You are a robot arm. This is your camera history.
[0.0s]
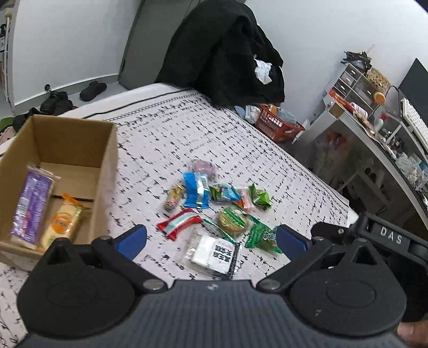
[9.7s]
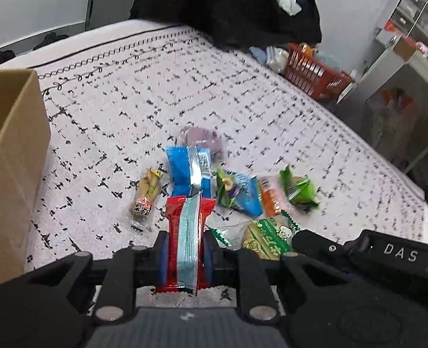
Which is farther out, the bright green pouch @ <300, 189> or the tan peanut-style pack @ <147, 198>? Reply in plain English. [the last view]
Of the bright green pouch @ <300, 189> and the tan peanut-style pack @ <147, 198>, the one farther from the camera is the bright green pouch.
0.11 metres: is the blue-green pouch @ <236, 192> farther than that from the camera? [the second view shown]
Yep
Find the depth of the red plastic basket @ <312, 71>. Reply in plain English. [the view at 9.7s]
The distance between the camera and the red plastic basket @ <312, 71> comes out to 0.509 metres.
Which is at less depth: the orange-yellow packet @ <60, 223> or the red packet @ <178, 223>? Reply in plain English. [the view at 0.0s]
Of the orange-yellow packet @ <60, 223> and the red packet @ <178, 223>, the shallower in depth is the orange-yellow packet.
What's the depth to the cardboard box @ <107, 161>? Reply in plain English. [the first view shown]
The cardboard box @ <107, 161> appears at a camera distance of 0.213 metres.
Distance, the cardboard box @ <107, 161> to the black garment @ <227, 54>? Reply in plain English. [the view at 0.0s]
Straight-line distance, the cardboard box @ <107, 161> to the black garment @ <227, 54>: 0.517 metres.
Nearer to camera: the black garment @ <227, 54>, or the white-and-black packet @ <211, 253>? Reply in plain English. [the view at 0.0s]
Checking the black garment @ <227, 54> against the white-and-black packet @ <211, 253>, the one with less depth is the white-and-black packet.
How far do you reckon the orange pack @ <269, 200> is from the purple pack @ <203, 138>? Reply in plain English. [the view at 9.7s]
The purple pack @ <203, 138> lies at a distance from the orange pack @ <269, 200> of about 0.096 metres.
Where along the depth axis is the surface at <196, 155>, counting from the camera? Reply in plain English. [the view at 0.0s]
The depth at the surface at <196, 155> is 0.425 metres.
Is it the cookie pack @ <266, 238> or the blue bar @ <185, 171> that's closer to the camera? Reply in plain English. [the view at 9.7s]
Out of the cookie pack @ <266, 238> and the blue bar @ <185, 171>, closest to the camera is the cookie pack.
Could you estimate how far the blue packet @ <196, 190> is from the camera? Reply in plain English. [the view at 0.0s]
The blue packet @ <196, 190> lies at roughly 0.336 metres from the camera.
